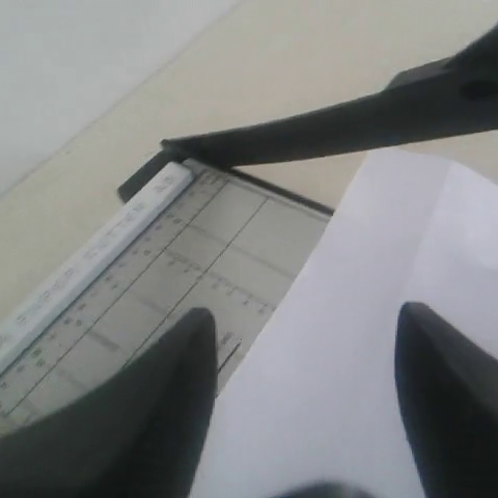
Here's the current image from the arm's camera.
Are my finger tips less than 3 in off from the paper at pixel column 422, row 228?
no

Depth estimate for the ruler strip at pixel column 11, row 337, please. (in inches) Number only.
10.0

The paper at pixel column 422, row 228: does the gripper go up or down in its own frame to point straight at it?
down

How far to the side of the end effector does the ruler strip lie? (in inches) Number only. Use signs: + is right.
-5.8

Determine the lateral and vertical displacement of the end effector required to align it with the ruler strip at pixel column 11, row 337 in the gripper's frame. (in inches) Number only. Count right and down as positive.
(-5.8, 2.7)

